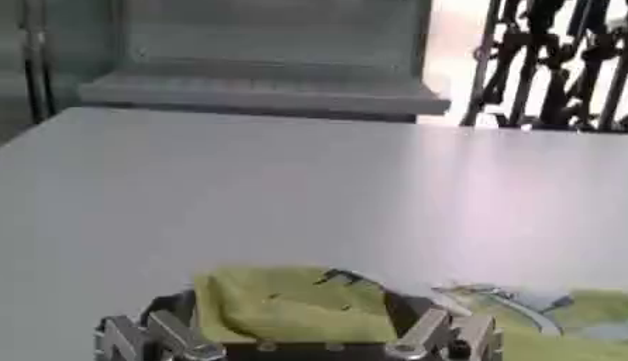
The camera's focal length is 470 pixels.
Prompt: nearer the camera? the point at (358,45) or the point at (95,31)
Response: the point at (95,31)

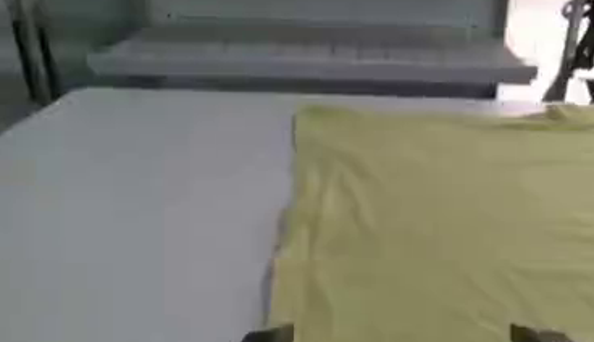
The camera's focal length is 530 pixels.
Prompt: nearer the camera? the point at (570,331) or the T-shirt seen at (549,225)
Response: the point at (570,331)

